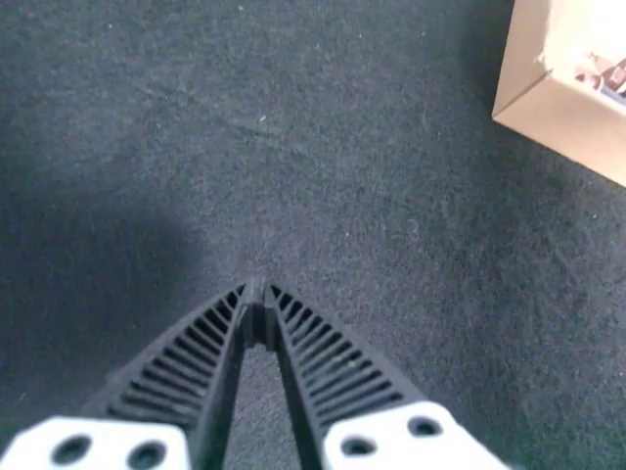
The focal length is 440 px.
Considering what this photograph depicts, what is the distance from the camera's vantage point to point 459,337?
17.6cm

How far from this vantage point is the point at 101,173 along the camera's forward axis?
0.157m

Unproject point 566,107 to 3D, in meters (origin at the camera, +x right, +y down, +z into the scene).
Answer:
(0.115, -0.054, 0.195)

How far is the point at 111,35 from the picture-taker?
0.575 ft

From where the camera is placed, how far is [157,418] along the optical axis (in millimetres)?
77

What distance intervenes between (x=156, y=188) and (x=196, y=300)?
0.043 m

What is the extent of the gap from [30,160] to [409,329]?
0.149m

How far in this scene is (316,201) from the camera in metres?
0.177

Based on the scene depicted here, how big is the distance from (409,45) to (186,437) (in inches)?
7.96

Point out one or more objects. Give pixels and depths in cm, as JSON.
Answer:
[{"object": "cardboard box", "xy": [567, 89], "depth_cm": 18.6}]

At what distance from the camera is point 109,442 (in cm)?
6.9

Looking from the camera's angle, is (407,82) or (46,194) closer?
(46,194)

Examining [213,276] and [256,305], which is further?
[213,276]

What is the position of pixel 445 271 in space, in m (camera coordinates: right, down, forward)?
(0.059, 0.017, 0.183)

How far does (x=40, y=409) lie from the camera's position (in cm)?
13.2

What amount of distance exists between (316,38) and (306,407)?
0.170 m

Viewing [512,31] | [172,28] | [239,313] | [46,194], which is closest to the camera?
[239,313]

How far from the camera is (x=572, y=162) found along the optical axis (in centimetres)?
22.2
